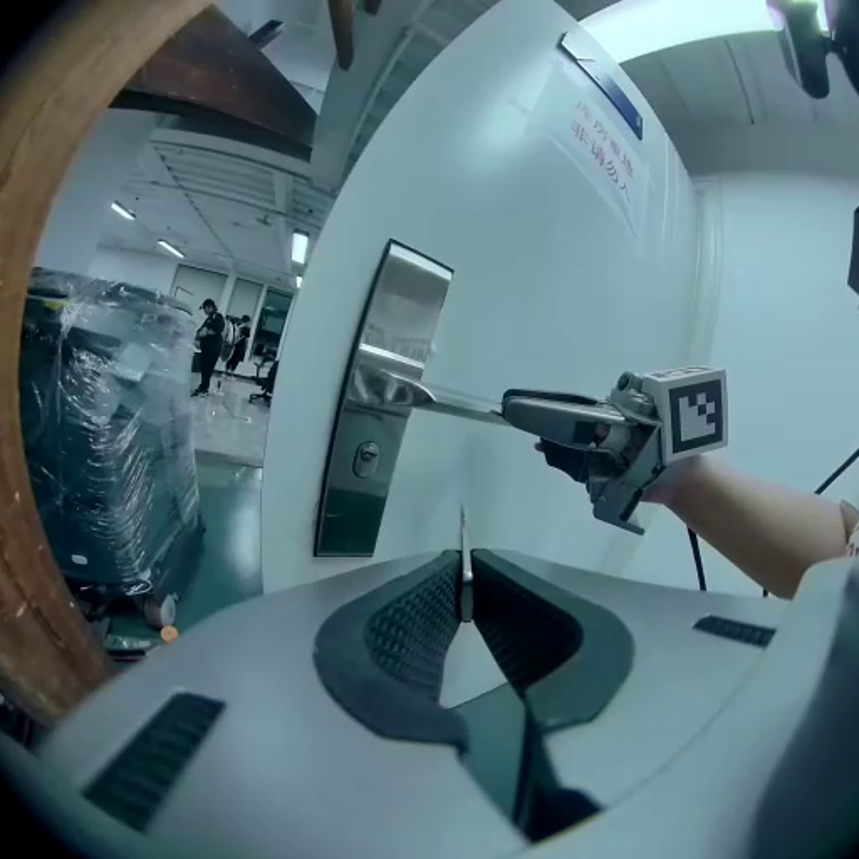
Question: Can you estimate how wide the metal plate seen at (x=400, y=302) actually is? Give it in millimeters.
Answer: Approximately 68 millimeters.

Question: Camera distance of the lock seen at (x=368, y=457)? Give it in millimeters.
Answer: Approximately 238 millimeters.

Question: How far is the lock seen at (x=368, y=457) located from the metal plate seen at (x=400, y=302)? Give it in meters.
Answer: Approximately 0.15 meters.

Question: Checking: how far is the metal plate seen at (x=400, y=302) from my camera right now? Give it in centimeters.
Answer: Approximately 21 centimeters.

